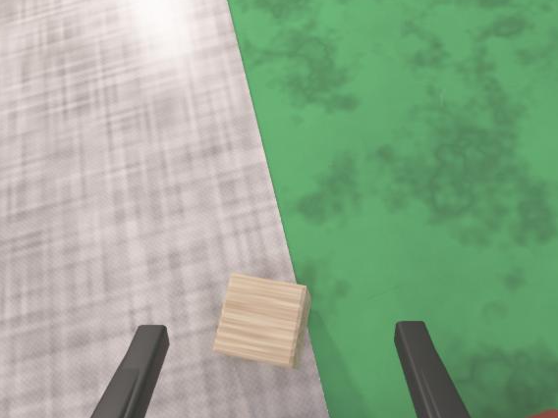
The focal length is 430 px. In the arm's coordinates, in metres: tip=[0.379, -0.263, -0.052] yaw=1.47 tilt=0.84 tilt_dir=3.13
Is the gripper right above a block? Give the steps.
Block: pixel (263, 321)
Going straight down, the gripper lands at: (288, 338)
Offset right in the picture: about -0.009 m
Offset up in the picture: about 0.007 m
Picture right, in the arm's axes = (cos(yaw), sin(yaw)) = (cos(1.47), sin(1.47)) = (0.101, 0.995)
Picture up, in the arm's axes = (-sin(yaw), cos(yaw)) = (-0.995, 0.101)
Move = offset right * picture right + offset up * picture up = -0.009 * (0.101, 0.995) + 0.007 * (-0.995, 0.101) = (-0.008, -0.008) m
Goal = tip + move = (0.379, -0.263) + (-0.008, -0.008) = (0.371, -0.271) m
Length of the move = sqrt((-0.008)^2 + (-0.008)^2) = 0.011 m
Lined up (within 0.02 m)? 0.011 < 0.02, so yes
